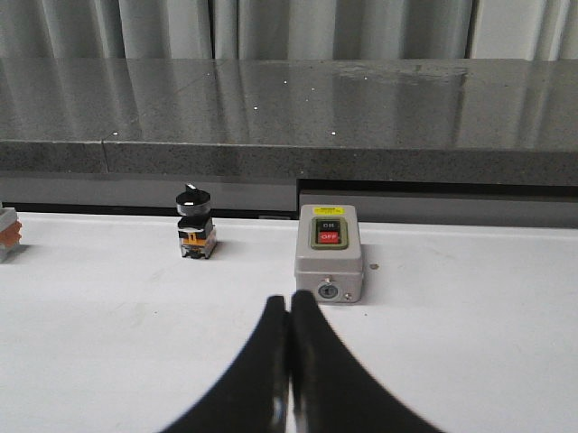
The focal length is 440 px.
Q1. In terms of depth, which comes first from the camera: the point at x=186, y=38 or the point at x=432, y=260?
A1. point at x=432, y=260

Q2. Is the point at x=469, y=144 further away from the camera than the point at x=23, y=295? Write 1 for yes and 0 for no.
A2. 1

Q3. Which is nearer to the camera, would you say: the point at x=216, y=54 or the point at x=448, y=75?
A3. point at x=448, y=75

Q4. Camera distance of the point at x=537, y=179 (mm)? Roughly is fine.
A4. 471

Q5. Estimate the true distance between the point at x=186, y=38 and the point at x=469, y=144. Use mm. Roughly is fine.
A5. 798

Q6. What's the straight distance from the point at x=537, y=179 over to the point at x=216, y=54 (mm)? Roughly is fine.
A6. 821

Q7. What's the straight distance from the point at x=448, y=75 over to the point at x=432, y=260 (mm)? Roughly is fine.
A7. 505

